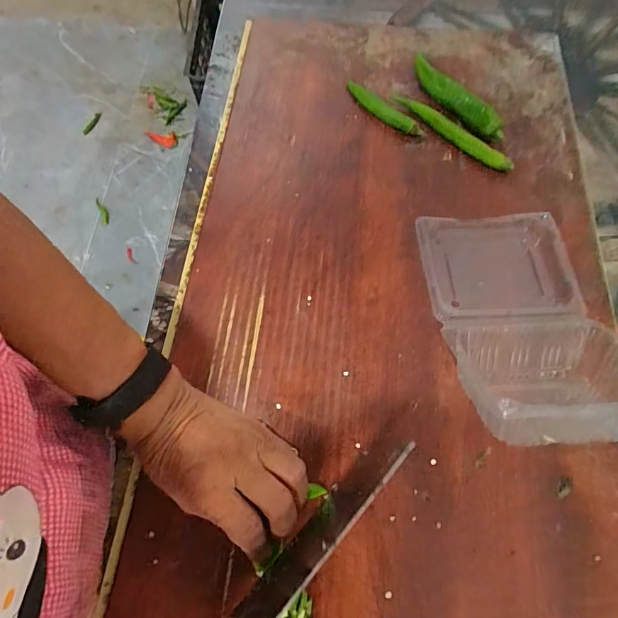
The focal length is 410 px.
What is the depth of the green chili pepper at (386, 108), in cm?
48.4
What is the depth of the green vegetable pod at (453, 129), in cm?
46.9
